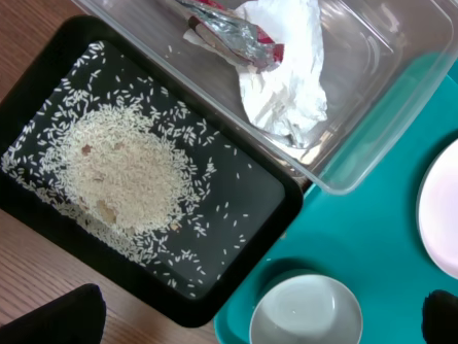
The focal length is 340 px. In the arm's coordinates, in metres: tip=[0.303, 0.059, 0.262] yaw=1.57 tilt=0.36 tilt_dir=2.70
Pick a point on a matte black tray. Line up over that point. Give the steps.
Matte black tray: at (245, 191)
Where the gripper would land: (224, 184)
Offset right in the image: about 0.022 m
Offset up in the image: about -0.007 m
Image right, in the arm's axes = (cos(yaw), sin(yaw)) = (cos(1.57), sin(1.57)) = (0.001, 1.000)
Image up, in the arm's axes = (-sin(yaw), cos(yaw)) = (-1.000, 0.001)
Move = offset right * image right + offset up * image up = 0.022 * (0.001, 1.000) + (-0.007) * (-1.000, 0.001) = (0.007, 0.022) m
New position = tip + move = (0.303, 0.059) + (0.007, 0.022) = (0.310, 0.081) m
Distance to move = sqrt(0.007^2 + 0.022^2) = 0.023 m
Lined up before the move (within 0.02 m)? 0.023 >= 0.02, so no
